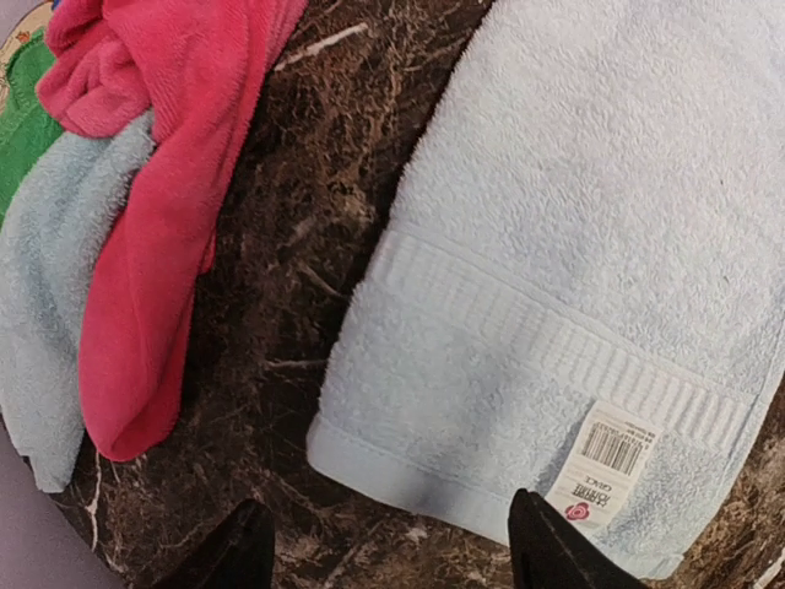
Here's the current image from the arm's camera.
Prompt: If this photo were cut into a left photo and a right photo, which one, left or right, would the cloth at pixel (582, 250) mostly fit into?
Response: right

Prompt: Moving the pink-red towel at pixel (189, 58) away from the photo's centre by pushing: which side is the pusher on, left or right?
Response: right

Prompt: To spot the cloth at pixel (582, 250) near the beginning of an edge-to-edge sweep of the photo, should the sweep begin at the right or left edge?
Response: right

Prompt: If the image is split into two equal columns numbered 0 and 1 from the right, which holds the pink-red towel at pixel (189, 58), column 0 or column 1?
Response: column 1

